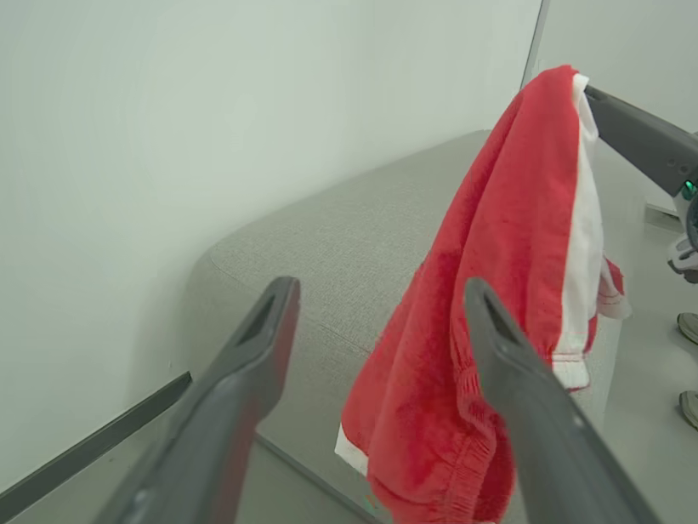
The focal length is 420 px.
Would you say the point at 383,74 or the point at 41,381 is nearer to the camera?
the point at 41,381

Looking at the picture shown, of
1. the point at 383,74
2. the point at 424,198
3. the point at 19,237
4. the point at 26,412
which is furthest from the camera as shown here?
the point at 383,74

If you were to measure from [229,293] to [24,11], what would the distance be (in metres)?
0.339

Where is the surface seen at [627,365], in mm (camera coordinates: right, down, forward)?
(631, 234, 881)

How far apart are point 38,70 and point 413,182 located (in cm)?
55.6

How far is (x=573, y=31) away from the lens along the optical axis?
127.0 centimetres

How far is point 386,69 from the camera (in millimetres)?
850

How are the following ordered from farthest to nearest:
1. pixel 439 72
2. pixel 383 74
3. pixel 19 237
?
pixel 439 72, pixel 383 74, pixel 19 237

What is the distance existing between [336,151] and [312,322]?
453 mm

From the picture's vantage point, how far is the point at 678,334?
99.0 cm

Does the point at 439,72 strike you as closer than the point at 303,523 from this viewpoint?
No

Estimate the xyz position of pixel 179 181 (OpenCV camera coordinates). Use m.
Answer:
(-0.231, -0.110, 0.583)

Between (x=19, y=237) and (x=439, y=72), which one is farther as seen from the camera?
(x=439, y=72)

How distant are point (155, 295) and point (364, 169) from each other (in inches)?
20.36

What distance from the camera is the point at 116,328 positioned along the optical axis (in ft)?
1.965

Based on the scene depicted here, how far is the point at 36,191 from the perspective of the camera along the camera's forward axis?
0.450 meters

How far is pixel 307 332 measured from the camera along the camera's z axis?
18.91 inches

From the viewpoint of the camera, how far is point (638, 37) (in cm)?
119.5

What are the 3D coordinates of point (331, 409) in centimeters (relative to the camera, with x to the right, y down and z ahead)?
(-2.0, 16.8, 46.7)

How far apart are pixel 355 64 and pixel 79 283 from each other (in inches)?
22.65

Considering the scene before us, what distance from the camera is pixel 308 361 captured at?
0.477 metres

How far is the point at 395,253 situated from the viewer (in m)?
0.564

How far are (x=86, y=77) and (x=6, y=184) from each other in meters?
0.135
